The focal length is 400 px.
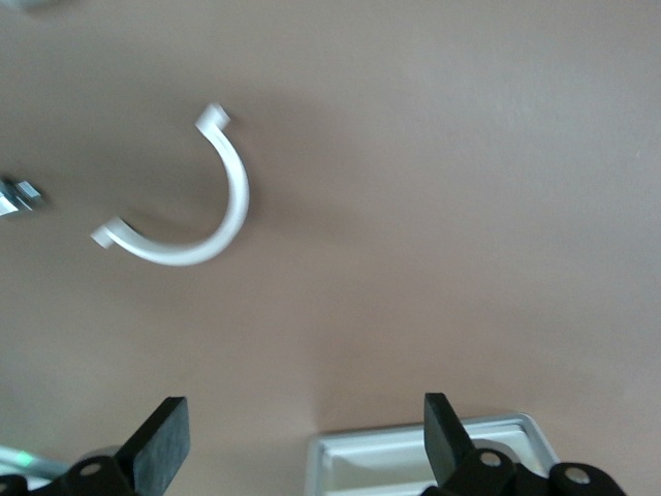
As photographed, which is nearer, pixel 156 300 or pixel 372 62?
pixel 372 62

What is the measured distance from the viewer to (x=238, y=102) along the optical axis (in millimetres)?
379

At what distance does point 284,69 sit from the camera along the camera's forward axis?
36.7 cm

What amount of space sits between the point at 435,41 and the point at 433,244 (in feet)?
0.637

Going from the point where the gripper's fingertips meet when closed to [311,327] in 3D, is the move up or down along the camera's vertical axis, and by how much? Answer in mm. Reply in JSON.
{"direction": "down", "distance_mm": 25}

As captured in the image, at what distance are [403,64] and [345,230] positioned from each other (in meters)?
0.169

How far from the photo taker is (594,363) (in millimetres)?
479

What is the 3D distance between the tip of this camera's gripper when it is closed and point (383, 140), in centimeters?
28.8

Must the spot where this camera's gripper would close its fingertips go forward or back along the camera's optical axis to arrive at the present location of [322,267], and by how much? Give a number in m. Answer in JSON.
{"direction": "forward", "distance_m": 0.278}

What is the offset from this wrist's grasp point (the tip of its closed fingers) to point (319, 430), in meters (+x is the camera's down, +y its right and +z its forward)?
(0.176, -0.009, 0.370)

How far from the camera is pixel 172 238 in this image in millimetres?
435

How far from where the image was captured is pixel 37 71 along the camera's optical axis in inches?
14.71

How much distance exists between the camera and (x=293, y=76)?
0.369m

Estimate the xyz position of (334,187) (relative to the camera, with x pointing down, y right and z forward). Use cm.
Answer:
(-6.6, 0.0, 40.7)

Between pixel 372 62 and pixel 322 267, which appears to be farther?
pixel 322 267

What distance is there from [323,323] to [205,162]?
0.221 meters

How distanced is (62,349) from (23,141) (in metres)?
0.256

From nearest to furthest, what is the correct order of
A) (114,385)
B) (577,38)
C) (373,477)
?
1. (577,38)
2. (373,477)
3. (114,385)

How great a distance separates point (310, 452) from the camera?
549 mm

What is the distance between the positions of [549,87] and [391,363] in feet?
1.109

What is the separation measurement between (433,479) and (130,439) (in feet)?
1.405

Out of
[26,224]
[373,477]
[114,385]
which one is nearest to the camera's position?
[26,224]

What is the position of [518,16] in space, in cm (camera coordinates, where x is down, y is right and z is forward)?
(-20.6, 16.1, 34.5)

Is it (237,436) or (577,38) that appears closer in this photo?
(577,38)

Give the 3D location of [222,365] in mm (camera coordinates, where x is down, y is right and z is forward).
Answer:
(141, -139, 499)

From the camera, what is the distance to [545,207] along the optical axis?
0.409 m

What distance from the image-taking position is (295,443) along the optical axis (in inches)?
21.48
